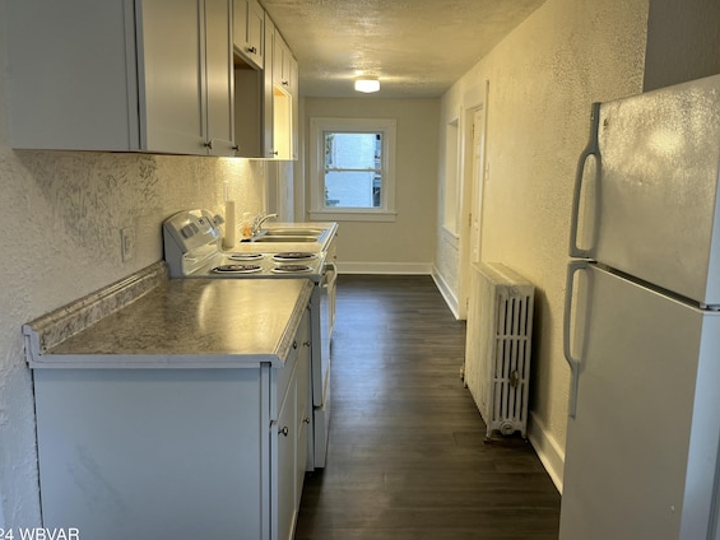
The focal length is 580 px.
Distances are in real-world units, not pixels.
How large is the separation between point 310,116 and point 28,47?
20.4 ft

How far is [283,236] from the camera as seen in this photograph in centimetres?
422

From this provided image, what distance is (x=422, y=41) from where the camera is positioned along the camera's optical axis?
12.7ft

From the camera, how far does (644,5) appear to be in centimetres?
190

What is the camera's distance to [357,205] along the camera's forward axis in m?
7.71

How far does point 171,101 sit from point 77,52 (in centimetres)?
30

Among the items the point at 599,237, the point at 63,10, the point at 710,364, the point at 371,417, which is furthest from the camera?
the point at 371,417

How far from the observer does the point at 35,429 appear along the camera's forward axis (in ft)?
4.95

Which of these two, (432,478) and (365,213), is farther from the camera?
(365,213)

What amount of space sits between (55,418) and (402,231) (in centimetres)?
639

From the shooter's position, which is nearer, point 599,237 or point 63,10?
point 63,10

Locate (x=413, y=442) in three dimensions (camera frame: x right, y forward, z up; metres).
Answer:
(0.28, 3.02, -0.90)

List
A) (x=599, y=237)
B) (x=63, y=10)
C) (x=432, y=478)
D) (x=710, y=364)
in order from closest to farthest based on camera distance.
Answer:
(x=710, y=364) < (x=63, y=10) < (x=599, y=237) < (x=432, y=478)

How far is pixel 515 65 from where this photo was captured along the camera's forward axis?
3527 mm

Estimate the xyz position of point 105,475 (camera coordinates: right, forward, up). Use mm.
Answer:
(-668, 1537, -539)

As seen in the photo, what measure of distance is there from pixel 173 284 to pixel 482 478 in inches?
64.5

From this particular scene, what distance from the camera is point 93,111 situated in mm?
1393

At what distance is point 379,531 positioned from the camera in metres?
2.29

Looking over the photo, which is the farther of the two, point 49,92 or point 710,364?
point 49,92

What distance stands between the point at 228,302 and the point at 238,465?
691mm

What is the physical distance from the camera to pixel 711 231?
1117mm

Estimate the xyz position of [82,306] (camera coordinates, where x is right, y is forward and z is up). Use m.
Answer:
(-0.82, 1.72, -0.11)

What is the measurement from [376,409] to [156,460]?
1997 millimetres
